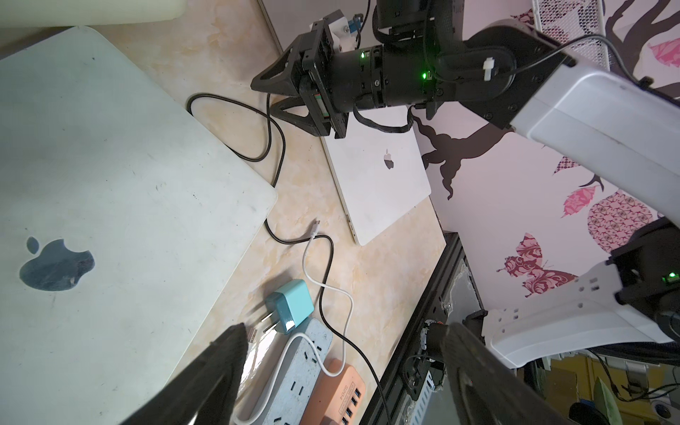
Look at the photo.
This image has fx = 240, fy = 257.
Input: need width of the teal charger
(Unit: inches)
Output: About 1.8 inches
